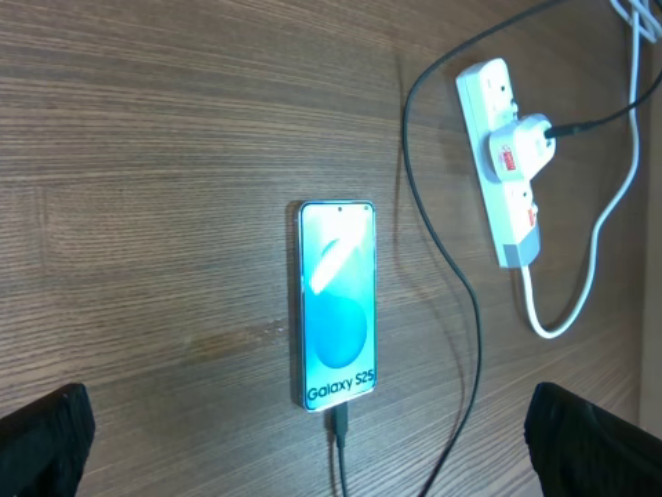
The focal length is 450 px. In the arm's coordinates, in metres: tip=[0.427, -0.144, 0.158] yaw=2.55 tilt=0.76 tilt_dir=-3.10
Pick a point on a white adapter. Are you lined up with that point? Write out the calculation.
White adapter: pixel (512, 149)
Spot straight below the gripper: (106, 304)
Gap right in the image ≈ 0.320 m
Gap up in the image ≈ 0.114 m
Image right, in the arm's axes = (cos(yaw), sin(yaw)) = (cos(2.55), sin(2.55)) = (-0.830, 0.558)
Image up, in the arm's axes = (-sin(yaw), cos(yaw)) = (-0.558, -0.830)
Move = gap right × image right + gap up × image up = 0.320 × (-0.830, 0.558) + 0.114 × (-0.558, -0.830) = (-0.329, 0.084) m
New position = tip + move = (0.427, -0.144) + (-0.329, 0.084) = (0.098, -0.060) m
Length of the move = √((-0.329)² + 0.084²) = 0.340 m
Lined up (within 0.02 m)? 0.340 ≥ 0.02, so no
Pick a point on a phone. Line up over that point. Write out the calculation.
Phone: pixel (337, 221)
Spot straight below the gripper: (106, 304)
Gap right in the image ≈ 0.152 m
Gap up in the image ≈ 0.047 m
Image right, in the arm's axes = (cos(yaw), sin(yaw)) = (cos(2.55), sin(2.55)) = (-0.830, 0.558)
Image up, in the arm's axes = (-sin(yaw), cos(yaw)) = (-0.558, -0.830)
Move = gap right × image right + gap up × image up = 0.152 × (-0.830, 0.558) + 0.047 × (-0.558, -0.830) = (-0.152, 0.046) m
New position = tip + move = (0.427, -0.144) + (-0.152, 0.046) = (0.275, -0.098) m
Length of the move = √((-0.152)² + 0.046²) = 0.159 m
Lined up before moving (within 0.02 m)? 0.159 ≥ 0.02, so no
